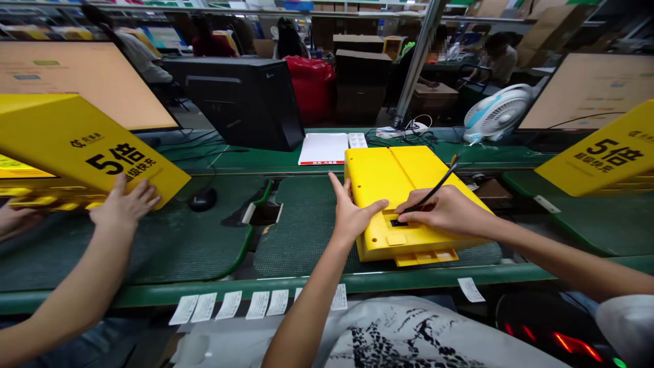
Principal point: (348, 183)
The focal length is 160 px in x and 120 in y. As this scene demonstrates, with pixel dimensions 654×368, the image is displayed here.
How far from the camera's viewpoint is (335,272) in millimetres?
241

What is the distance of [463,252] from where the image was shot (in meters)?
0.401

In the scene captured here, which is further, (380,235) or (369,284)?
(369,284)

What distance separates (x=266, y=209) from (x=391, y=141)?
69.3 centimetres

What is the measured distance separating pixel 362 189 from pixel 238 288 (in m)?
0.355

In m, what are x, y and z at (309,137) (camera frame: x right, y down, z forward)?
(-0.190, -0.299, 0.799)

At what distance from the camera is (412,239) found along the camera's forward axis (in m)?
0.243

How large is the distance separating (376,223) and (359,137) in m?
0.614

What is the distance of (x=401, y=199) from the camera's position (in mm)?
302

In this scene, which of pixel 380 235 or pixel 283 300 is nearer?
pixel 380 235

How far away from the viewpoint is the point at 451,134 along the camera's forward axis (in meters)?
0.895

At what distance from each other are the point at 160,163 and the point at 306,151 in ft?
1.441

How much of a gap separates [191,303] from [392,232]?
415mm

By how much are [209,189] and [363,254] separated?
54.6 cm

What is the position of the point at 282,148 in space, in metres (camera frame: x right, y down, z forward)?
(-0.268, -0.190, 0.666)

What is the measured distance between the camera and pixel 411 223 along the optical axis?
0.944ft

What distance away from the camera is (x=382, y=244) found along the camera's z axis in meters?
0.238

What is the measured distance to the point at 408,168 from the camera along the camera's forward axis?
376 millimetres

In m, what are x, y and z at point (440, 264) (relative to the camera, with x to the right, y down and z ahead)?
(0.212, 0.248, 0.376)

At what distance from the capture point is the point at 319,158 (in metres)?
0.631
